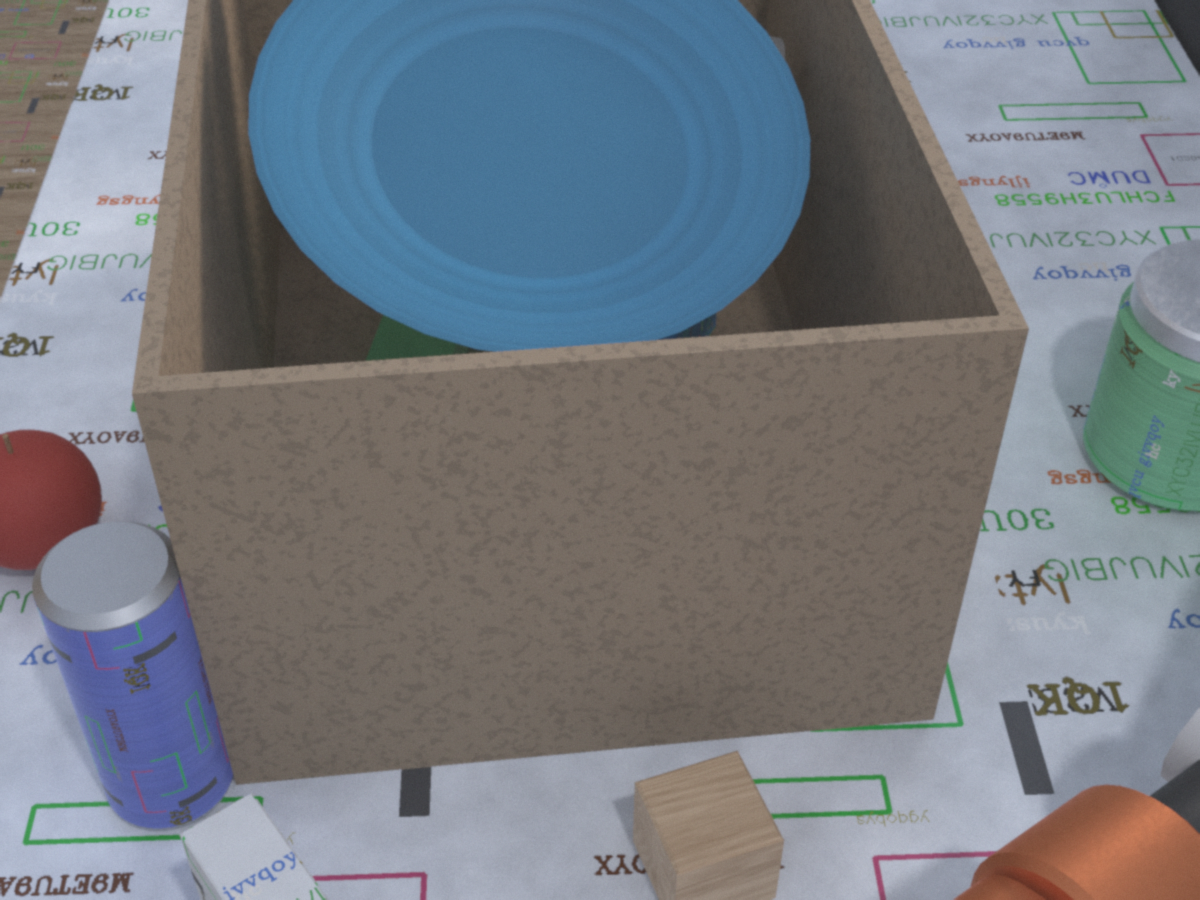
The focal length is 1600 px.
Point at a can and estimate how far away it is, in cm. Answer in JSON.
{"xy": [134, 672], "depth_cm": 58.3}
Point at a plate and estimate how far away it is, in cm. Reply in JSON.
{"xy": [531, 161], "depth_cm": 69.4}
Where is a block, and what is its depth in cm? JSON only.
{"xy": [707, 833], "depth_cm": 60.5}
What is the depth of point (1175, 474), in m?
0.77
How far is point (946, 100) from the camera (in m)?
1.06
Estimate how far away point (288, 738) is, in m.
0.65
